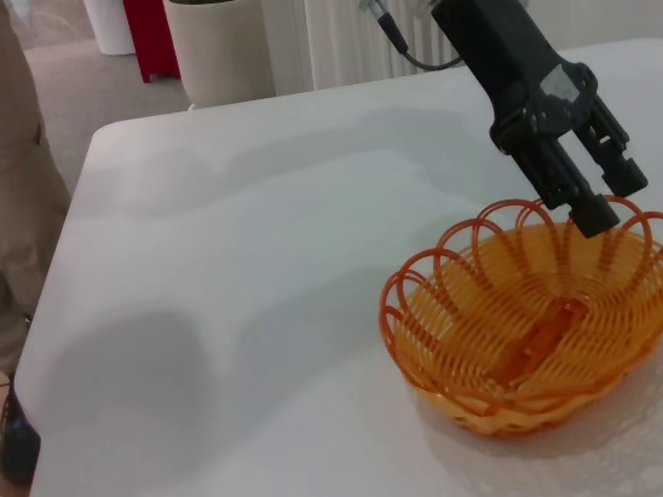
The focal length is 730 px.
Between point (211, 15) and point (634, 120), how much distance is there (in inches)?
61.97

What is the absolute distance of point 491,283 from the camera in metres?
0.39

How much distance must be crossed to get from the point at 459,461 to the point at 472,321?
85 millimetres

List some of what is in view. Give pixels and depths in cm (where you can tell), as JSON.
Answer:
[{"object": "basket", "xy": [493, 317], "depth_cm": 37.5}, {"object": "person", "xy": [3, 197]}]

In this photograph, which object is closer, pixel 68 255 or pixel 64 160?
pixel 68 255

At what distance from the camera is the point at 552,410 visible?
296mm

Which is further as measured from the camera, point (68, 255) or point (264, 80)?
point (264, 80)

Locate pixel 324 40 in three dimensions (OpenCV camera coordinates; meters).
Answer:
(-0.015, -0.473, 1.670)

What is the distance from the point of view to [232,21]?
196.6 cm

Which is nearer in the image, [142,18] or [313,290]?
[313,290]

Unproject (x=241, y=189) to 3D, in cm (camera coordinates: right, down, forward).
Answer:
(-6.9, -4.5, 56.2)

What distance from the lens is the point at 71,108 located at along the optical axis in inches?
102.88

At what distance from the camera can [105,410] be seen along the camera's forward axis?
36.7 cm

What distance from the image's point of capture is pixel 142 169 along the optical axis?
0.62 m

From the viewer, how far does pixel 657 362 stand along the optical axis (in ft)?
1.14

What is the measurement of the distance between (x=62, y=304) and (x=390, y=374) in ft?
0.71

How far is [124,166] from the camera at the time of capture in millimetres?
627

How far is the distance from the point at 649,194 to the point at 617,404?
20.4 centimetres
